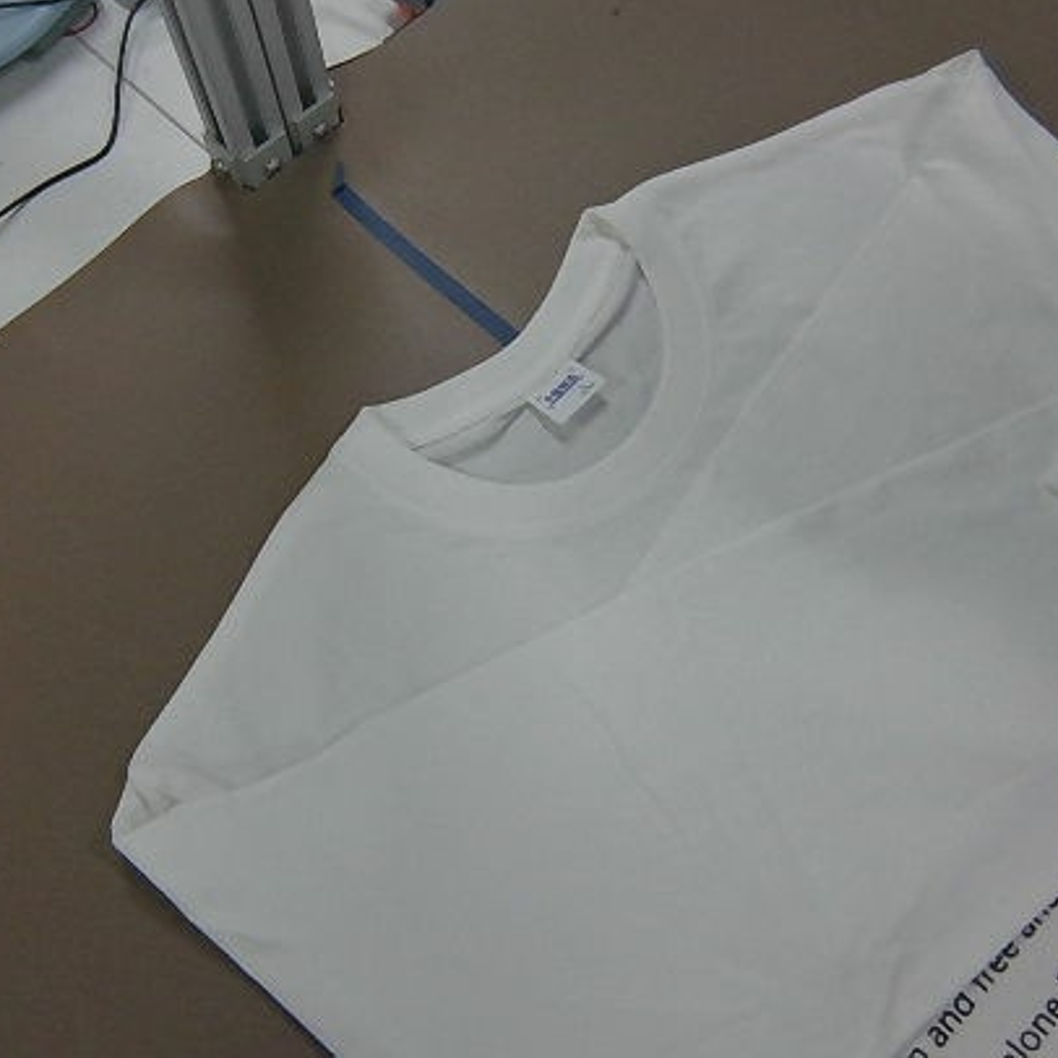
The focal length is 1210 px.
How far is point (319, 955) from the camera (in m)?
0.45
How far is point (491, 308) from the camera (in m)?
0.58
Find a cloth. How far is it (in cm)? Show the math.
Location: (681, 717)
Edge pixels: (482, 365), (1022, 916)
Apparent span = sqrt((1022 - 482)**2 + (916 - 365)**2) = 771 px
Actual span ~ 31.0 cm
Depth = focal length * actual span / apparent span = 1210 * 31.0 / 771 = 48.7 cm
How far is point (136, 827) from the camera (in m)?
0.48
